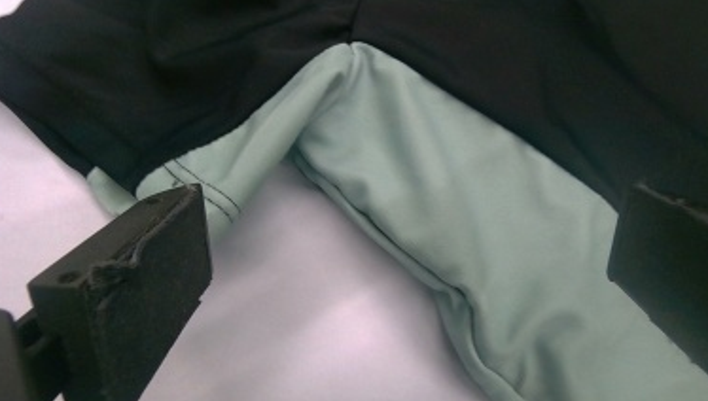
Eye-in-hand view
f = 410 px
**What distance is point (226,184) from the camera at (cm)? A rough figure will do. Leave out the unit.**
11

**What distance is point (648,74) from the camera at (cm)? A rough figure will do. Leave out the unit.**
18

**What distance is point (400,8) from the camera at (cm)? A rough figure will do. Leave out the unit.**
15

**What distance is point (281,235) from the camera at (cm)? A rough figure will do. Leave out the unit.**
13

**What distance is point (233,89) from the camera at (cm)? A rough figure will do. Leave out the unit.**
13

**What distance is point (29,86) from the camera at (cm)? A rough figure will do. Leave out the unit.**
13

